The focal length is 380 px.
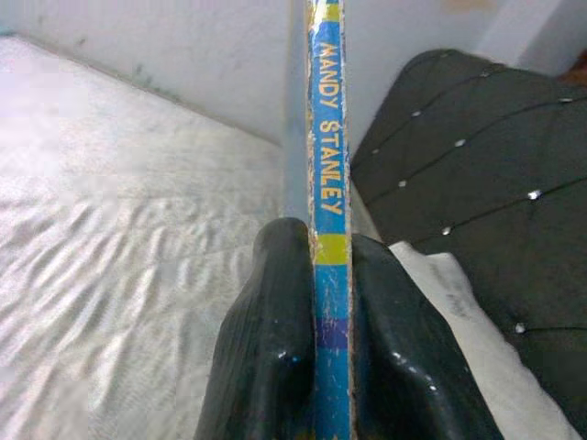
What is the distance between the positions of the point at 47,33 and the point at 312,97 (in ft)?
4.889

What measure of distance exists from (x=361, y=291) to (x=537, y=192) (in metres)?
0.764

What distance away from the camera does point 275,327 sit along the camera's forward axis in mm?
60

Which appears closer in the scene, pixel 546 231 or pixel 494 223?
pixel 546 231

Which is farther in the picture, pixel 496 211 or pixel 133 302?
pixel 496 211

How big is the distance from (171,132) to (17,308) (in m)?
0.724

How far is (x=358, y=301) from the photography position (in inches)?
2.73

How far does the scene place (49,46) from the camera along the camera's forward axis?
3.964 ft

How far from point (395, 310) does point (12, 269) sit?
23.62 inches

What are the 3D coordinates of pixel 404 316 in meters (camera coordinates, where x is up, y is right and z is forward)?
(-0.017, 0.018, 0.063)

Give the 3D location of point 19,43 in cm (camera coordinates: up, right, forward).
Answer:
(53.4, -85.0, 113.5)

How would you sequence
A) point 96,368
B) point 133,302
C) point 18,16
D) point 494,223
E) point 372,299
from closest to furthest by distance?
point 372,299 → point 96,368 → point 133,302 → point 494,223 → point 18,16

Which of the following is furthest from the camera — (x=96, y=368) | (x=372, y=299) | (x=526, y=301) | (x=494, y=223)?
(x=494, y=223)

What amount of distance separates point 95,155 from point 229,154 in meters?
0.404

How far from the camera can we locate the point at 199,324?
57.0 cm

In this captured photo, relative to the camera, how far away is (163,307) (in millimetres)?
564

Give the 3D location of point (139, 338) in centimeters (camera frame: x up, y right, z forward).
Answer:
(-16.2, -21.6, 50.4)

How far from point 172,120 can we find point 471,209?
2.959 feet

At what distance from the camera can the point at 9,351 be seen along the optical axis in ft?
1.379

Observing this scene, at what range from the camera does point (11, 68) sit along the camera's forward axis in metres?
0.981

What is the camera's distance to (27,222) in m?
0.585

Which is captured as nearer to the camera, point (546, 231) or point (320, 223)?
point (320, 223)

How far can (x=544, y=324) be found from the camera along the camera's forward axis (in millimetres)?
605
